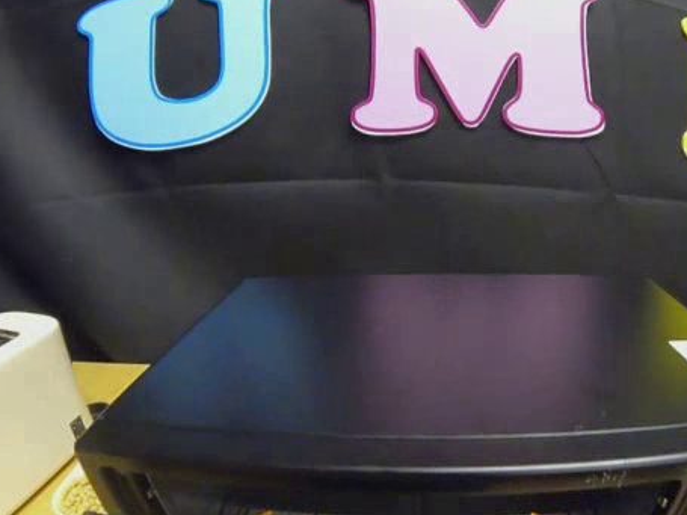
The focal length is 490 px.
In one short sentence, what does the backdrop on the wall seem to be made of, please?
It seems to be made of fabric, as it has visible creases.
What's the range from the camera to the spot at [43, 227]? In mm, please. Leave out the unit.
682
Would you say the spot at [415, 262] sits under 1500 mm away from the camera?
yes
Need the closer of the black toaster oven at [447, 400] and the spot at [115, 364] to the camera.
black toaster oven at [447, 400]
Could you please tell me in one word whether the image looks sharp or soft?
Soft
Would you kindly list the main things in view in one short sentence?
There is a black box-shaped appliance, a white toaster, part of a bowl of small pale pieces, and large colourful letters on a black backdrop.
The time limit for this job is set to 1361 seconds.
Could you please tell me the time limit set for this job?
1361 seconds
